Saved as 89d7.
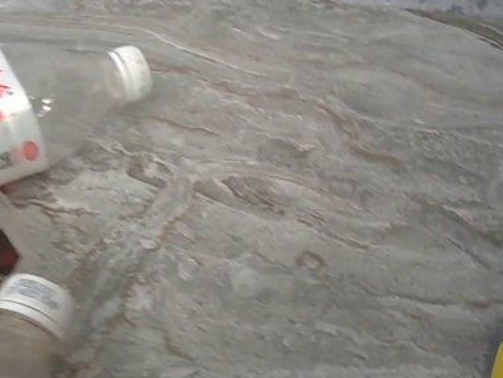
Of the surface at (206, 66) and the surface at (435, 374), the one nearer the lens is the surface at (435, 374).
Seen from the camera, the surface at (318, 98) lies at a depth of 35 cm.
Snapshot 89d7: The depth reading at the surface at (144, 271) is 25 cm.
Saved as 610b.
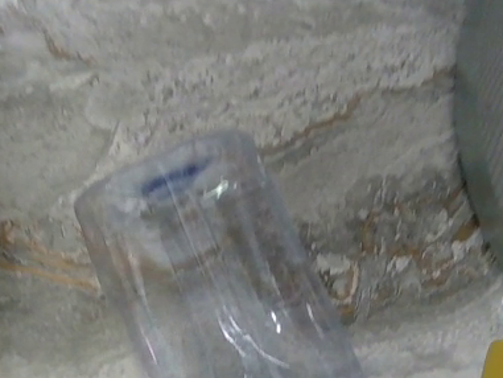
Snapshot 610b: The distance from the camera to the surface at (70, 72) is 17 cm.
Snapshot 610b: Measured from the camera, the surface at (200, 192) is 17 cm away.
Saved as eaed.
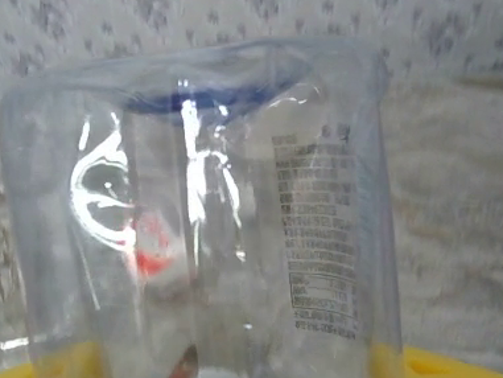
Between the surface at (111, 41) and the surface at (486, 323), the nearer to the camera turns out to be the surface at (486, 323).
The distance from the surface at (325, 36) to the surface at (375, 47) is 5 cm.
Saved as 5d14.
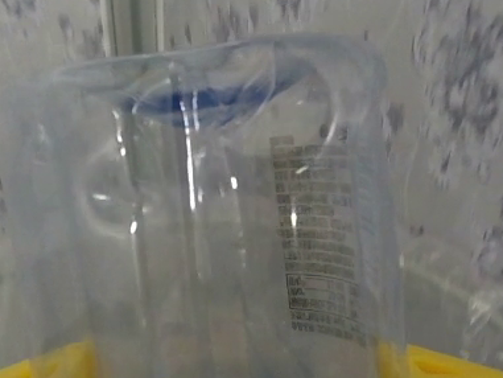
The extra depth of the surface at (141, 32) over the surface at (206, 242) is 34 cm.
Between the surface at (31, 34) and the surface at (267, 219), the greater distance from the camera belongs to the surface at (31, 34).
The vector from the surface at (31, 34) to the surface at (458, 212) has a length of 35 cm.
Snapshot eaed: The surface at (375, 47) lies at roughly 54 cm from the camera.
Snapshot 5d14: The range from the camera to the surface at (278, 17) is 27 cm.
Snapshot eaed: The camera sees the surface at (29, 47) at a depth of 56 cm.
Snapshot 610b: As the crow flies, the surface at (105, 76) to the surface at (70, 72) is 1 cm.
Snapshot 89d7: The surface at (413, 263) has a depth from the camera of 27 cm.
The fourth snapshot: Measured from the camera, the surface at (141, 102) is 8 cm away.
